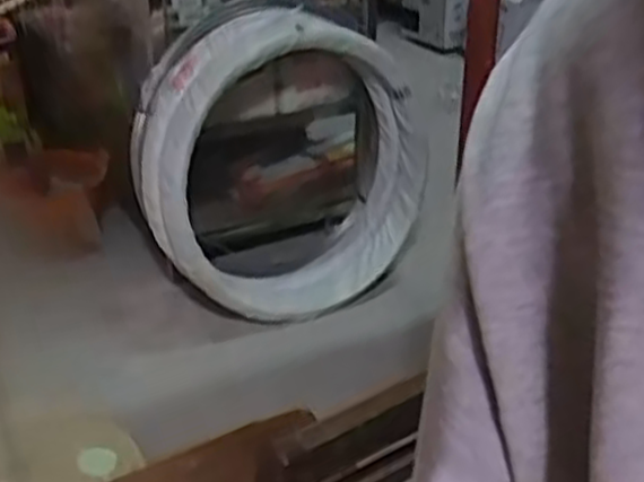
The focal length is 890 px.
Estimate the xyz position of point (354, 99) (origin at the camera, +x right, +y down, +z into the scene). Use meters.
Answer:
(0.070, -0.308, 1.957)

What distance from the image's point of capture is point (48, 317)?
1614mm

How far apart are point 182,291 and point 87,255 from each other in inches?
11.78

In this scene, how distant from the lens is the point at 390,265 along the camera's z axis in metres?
1.91

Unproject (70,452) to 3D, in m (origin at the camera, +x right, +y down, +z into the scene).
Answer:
(-0.400, 0.336, 1.405)

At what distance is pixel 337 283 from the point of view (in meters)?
1.90

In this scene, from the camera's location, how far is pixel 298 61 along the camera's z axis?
69.80 inches

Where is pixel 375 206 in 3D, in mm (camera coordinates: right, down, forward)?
(118, -77, 1972)

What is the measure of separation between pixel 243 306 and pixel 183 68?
50.3cm

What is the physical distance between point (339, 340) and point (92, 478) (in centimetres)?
60.8

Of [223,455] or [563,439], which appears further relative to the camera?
[223,455]

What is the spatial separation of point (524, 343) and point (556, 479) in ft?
0.13

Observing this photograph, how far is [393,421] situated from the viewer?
0.67 meters

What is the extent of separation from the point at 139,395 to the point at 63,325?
198mm

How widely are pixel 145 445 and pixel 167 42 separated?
767 millimetres

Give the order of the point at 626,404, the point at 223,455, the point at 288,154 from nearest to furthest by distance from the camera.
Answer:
the point at 626,404 → the point at 223,455 → the point at 288,154

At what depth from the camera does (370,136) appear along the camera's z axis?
78.41 inches

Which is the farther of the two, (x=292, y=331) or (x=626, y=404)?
(x=292, y=331)

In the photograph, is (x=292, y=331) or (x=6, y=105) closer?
(x=292, y=331)

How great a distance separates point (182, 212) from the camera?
1646 millimetres

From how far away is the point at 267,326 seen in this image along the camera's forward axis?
182.2cm

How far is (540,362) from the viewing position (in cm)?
25.5

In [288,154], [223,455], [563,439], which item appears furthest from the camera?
[288,154]
